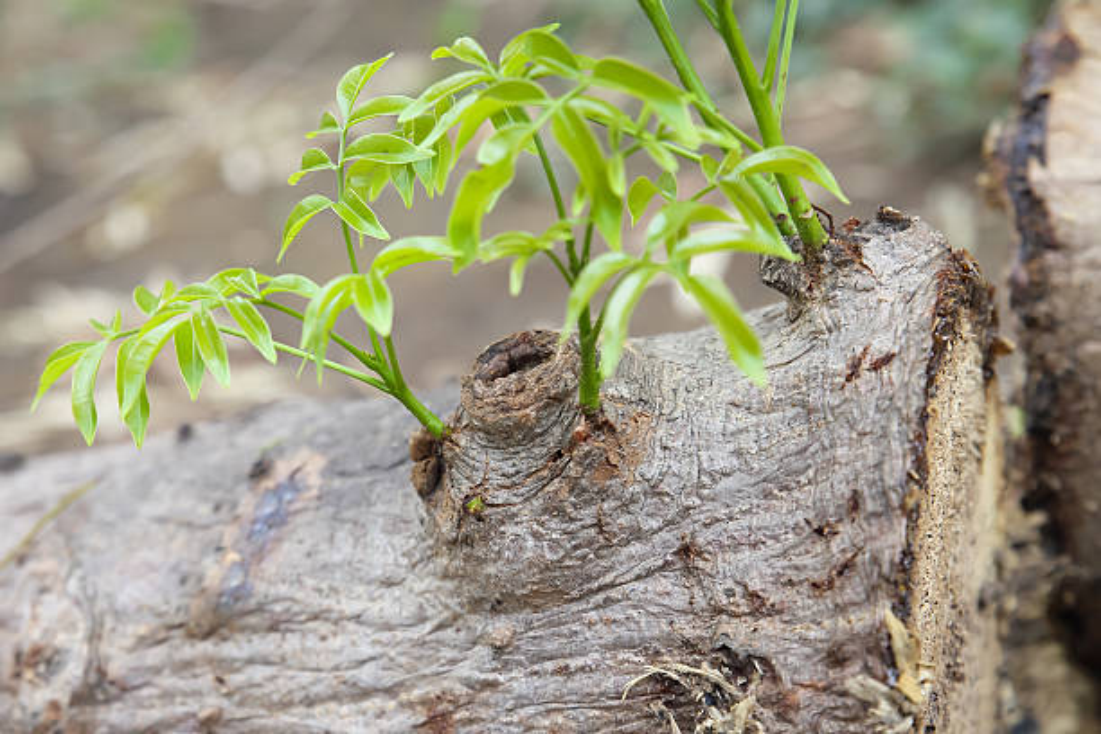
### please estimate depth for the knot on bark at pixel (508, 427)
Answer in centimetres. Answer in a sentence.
The knot on bark at pixel (508, 427) sits 41.3 centimetres from the camera.

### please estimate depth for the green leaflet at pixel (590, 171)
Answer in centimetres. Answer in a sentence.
The green leaflet at pixel (590, 171) sits 33.2 centimetres from the camera.

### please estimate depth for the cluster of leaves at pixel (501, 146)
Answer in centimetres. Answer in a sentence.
The cluster of leaves at pixel (501, 146) sits 33.4 centimetres from the camera.

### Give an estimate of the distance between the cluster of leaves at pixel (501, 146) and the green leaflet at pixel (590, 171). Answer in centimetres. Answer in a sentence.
The distance of the cluster of leaves at pixel (501, 146) from the green leaflet at pixel (590, 171) is about 2.2 centimetres.

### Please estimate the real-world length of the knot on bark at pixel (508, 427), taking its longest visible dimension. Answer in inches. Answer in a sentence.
Physically, the knot on bark at pixel (508, 427) is about 2.6 inches in length.

